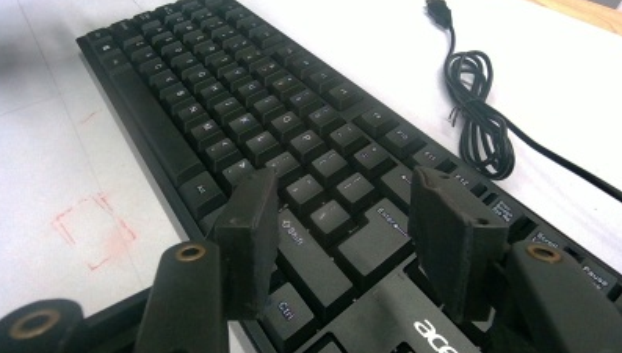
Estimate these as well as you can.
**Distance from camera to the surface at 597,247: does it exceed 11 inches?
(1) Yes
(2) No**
2

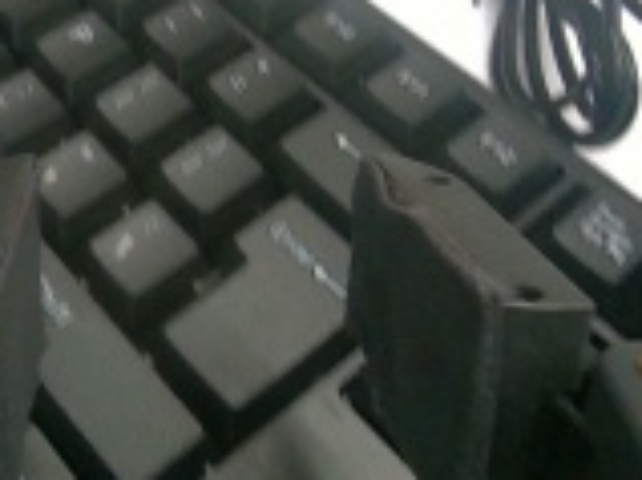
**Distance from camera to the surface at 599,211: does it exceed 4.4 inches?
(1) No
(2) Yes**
2

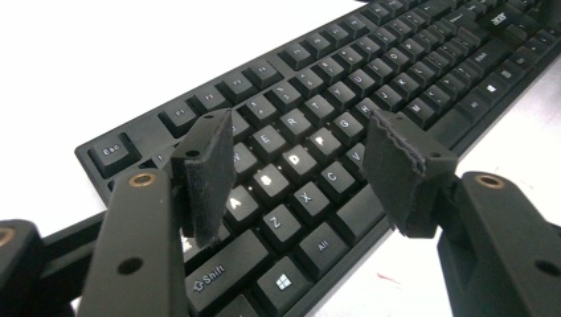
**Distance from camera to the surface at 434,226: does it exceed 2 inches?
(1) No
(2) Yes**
2

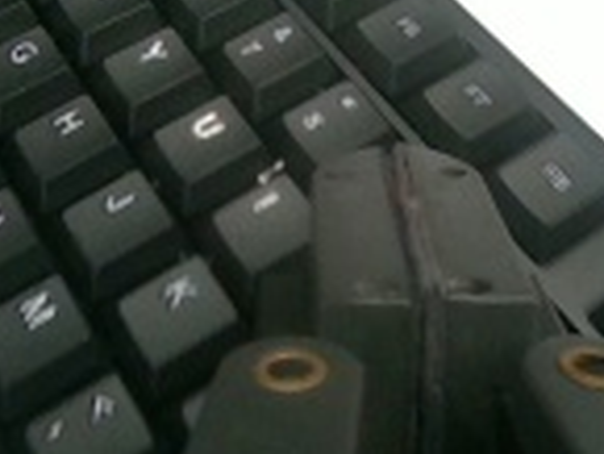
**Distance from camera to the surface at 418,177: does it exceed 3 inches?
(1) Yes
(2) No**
1

